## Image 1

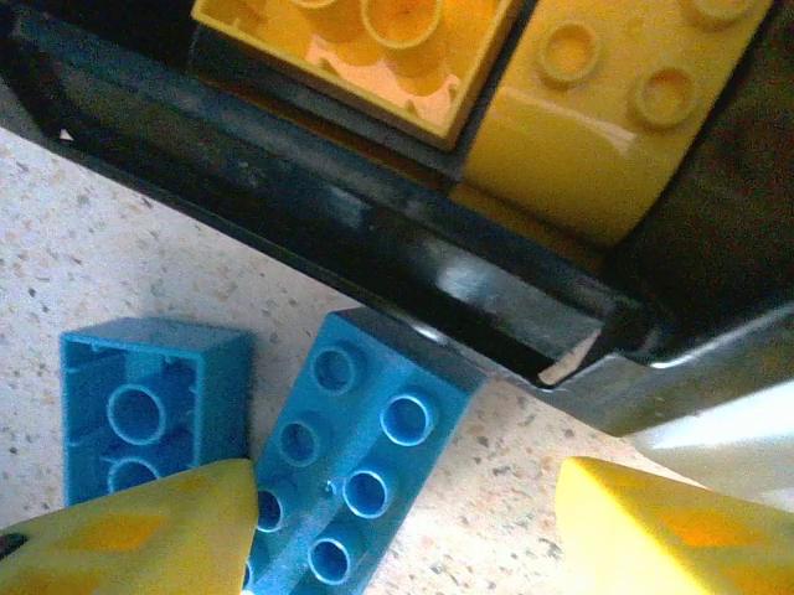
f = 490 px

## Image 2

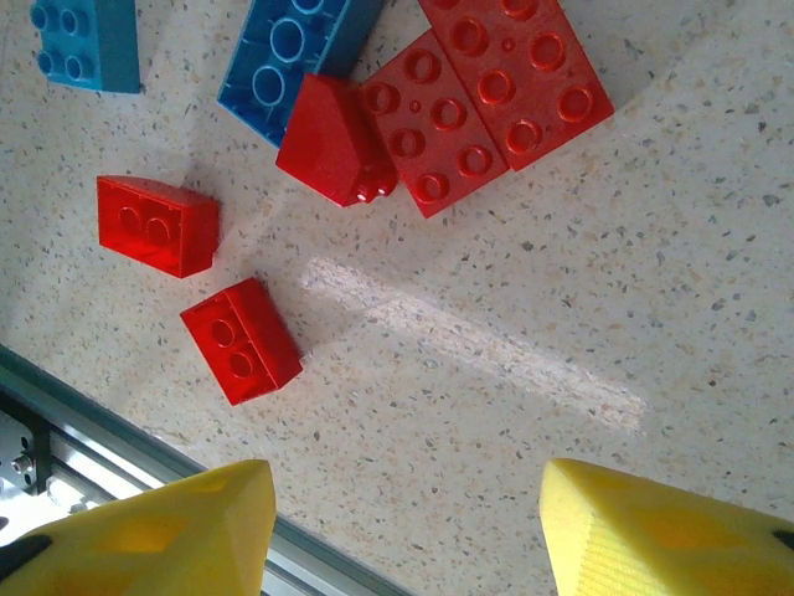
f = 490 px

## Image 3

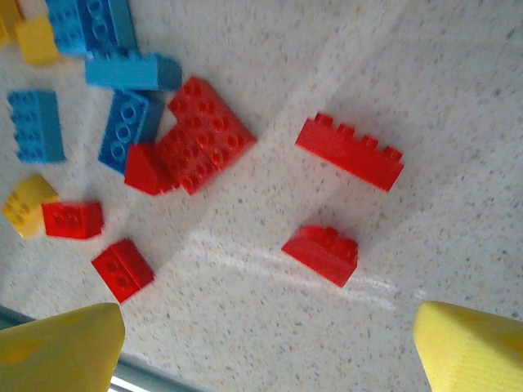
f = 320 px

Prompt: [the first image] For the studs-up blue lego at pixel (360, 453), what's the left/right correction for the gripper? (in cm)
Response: 0.9 cm to the left

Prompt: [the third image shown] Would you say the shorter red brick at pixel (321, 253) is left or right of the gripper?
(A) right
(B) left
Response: A

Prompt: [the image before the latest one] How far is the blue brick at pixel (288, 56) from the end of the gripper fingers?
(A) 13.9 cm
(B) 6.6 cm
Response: A

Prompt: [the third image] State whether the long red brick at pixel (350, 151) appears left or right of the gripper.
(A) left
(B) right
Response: B

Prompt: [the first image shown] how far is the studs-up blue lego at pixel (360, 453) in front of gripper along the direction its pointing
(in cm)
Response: 0.5 cm

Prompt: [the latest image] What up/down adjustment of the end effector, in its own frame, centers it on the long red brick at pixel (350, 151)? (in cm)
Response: 1.3 cm up

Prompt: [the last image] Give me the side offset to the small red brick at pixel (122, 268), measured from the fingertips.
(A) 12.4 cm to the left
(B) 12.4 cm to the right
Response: A

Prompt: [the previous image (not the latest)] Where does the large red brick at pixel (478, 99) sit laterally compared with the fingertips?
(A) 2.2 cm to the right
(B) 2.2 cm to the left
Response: A

